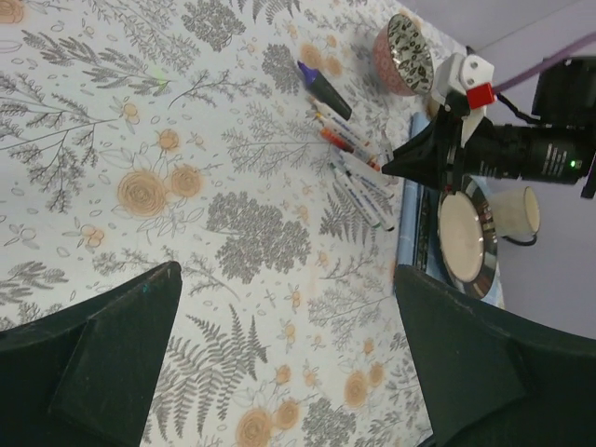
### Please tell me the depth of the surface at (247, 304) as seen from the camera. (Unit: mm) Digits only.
351

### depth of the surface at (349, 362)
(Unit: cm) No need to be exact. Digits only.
43

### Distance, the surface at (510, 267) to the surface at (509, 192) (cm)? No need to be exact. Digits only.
19

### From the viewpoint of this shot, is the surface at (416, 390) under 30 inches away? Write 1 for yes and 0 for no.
1

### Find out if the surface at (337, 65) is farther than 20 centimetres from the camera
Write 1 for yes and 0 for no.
1

